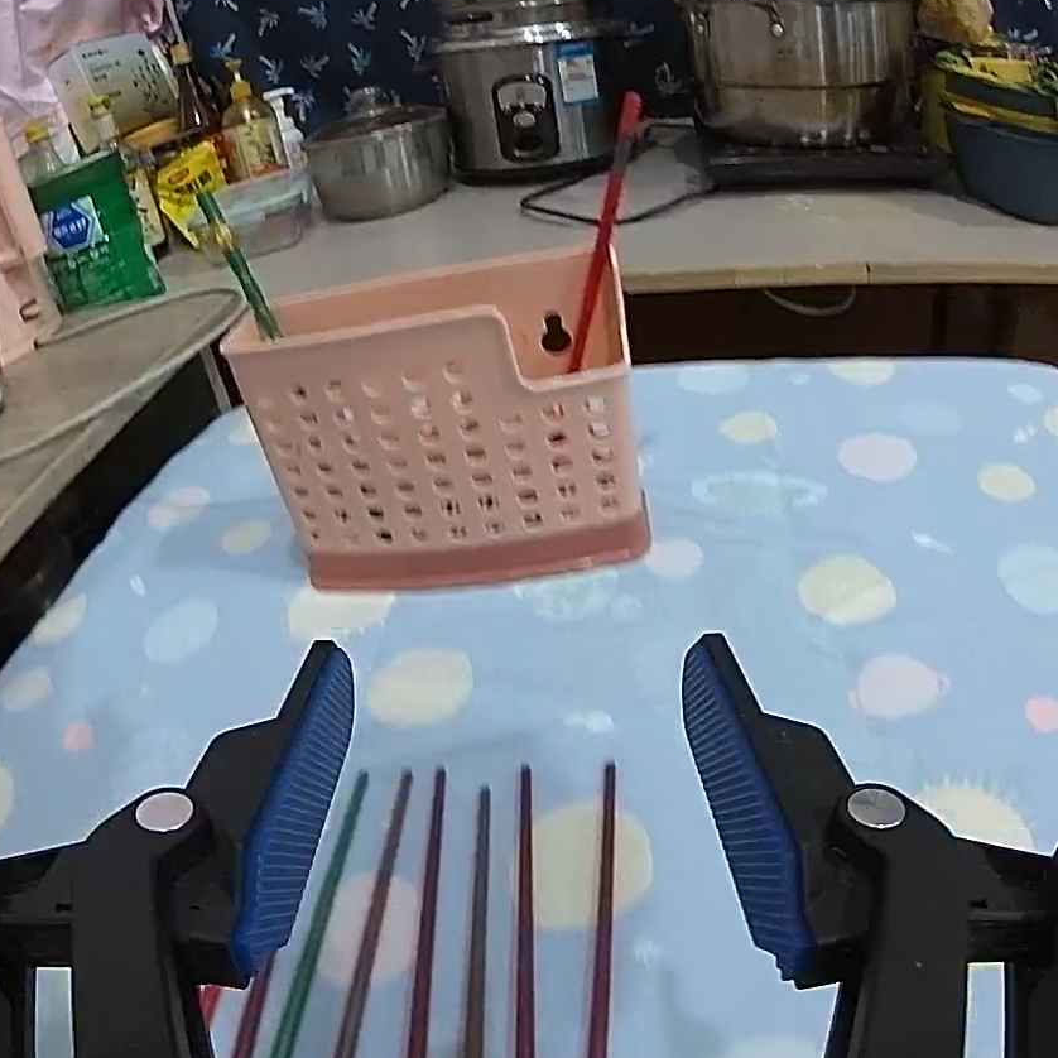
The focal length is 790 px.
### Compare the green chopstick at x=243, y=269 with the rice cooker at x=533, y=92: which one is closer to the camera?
Looks like the green chopstick.

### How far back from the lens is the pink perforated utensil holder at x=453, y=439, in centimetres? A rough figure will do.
Approximately 36 centimetres.

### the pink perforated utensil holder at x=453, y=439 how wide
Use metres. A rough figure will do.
Looks like 0.18 metres.

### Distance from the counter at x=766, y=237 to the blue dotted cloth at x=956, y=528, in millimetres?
About 390 millimetres apart.

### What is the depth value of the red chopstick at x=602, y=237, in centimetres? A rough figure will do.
36 centimetres.

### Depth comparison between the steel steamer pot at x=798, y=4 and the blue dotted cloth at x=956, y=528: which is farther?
I think the steel steamer pot.

